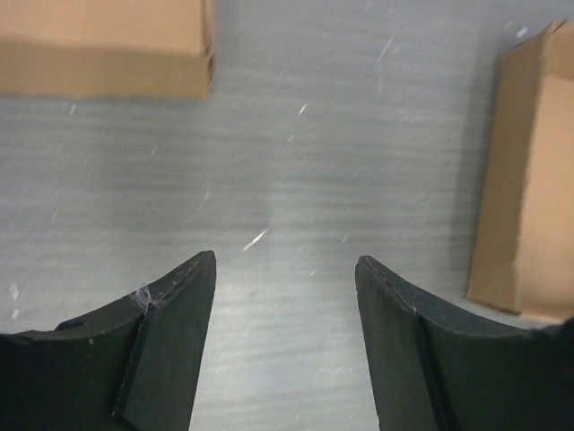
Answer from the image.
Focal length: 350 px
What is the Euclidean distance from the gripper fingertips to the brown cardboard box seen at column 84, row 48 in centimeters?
Approximately 18.9 cm
